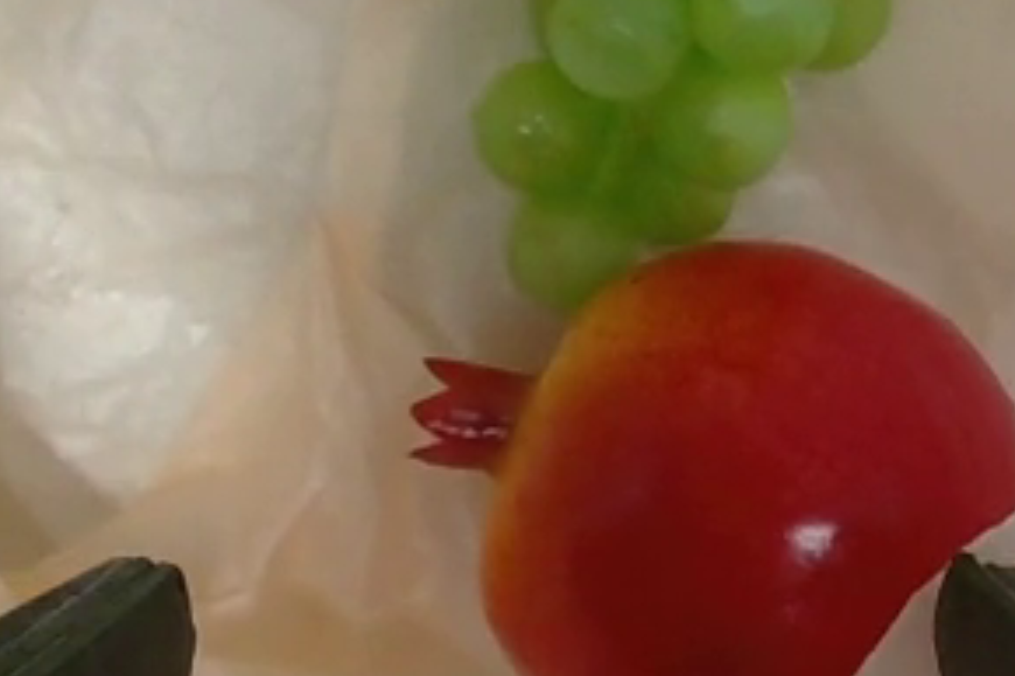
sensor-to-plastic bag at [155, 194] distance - 0.20 meters
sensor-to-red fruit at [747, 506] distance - 0.16 meters
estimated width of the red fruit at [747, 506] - 0.07 meters
